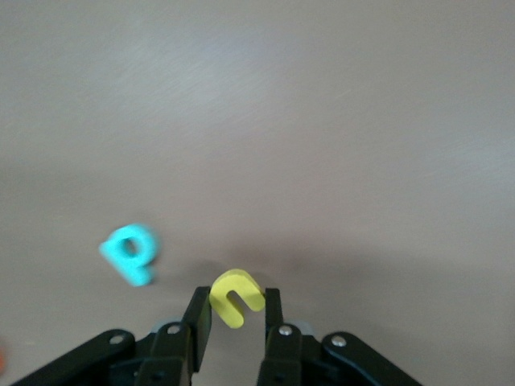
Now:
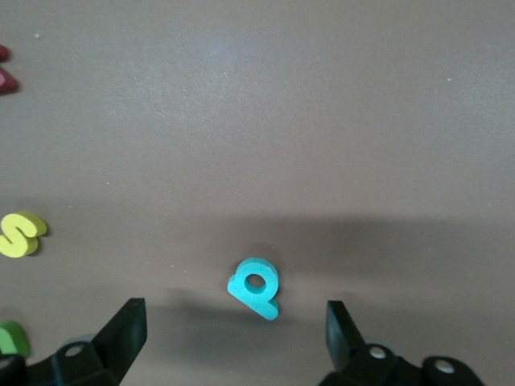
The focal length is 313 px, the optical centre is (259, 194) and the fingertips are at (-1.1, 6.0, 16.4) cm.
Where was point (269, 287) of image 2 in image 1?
[143, 254]
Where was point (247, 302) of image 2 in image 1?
[117, 265]
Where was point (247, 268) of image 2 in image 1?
[126, 232]
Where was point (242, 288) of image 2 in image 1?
[115, 249]
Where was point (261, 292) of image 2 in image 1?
[133, 257]
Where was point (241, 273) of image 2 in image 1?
[119, 235]
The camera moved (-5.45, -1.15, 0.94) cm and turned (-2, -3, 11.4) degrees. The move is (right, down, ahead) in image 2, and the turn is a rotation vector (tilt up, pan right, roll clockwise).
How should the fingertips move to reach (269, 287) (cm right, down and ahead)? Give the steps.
In image 1: (143, 254)
Lens distortion: small
With the camera's turn undone = (143, 254) rotated by (2, 3, -11.4) degrees = (175, 261)
Disparity in x = 175 − 269 = -94 px
Pixels from centre = 175 − 259 = -84 px
Depth = (focal length × move right − pixels from centre × move ahead) ÷ disparity = (313 × (-5.45) − (-84) × 0.94) ÷ (-94) = (-1705.85 − (-78.96)) ÷ (-94) = -1626.89 ÷ (-94) = 17.3 cm
Right of the camera = (x − centre x) × depth ÷ focal length = (269 − 259) × 17.3 ÷ 313 = 0.6 cm
Down from the camera = (y − centre y) × depth ÷ focal length = (287 − 194) × 17.3 ÷ 313 = 5.1 cm
From the fingertips = (right, down, depth) − fingertips = (0.6, 5.1, 17.3) − (-1.1, 6.0, 16.4) = (1.7, -0.9, 0.9) cm
Is that point where the fingertips would close? maybe
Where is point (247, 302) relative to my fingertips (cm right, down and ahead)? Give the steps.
In image 1: (117, 265)
Lens distortion: small
With the camera's turn undone = (117, 265) rotated by (2, 3, -11.4) degrees = (152, 277)
Disparity in x = 152 − 247 = -95 px
Pixels from centre = 152 − 259 = -107 px
Depth = (focal length × move right − pixels from centre × move ahead) ÷ disparity = (313 × (-5.45) − (-107) × 0.94) ÷ (-95) = (-1705.85 − (-100.58)) ÷ (-95) = -1605.27 ÷ (-95) = 16.9 cm
Right of the camera = (x − centre x) × depth ÷ focal length = (247 − 259) × 16.9 ÷ 313 = -0.6 cm
Down from the camera = (y − centre y) × depth ÷ focal length = (302 − 194) × 16.9 ÷ 313 = 5.8 cm
From the fingertips = (right, down, depth) − fingertips = (-0.6, 5.8, 16.9) − (-1.1, 6.0, 16.4) = (0.5, -0.2, 0.5) cm
Is that point where the fingertips would close? maybe
